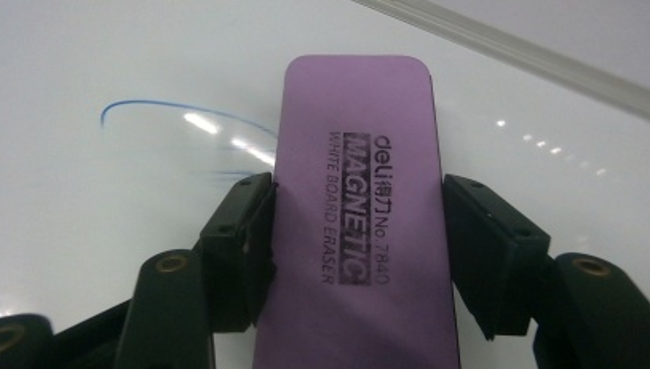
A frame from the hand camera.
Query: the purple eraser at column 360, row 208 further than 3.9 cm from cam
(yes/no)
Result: yes
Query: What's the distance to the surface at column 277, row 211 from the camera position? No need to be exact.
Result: 9 cm
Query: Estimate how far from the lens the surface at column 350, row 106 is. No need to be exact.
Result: 10 cm
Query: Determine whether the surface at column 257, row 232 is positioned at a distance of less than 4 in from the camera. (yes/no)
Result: yes
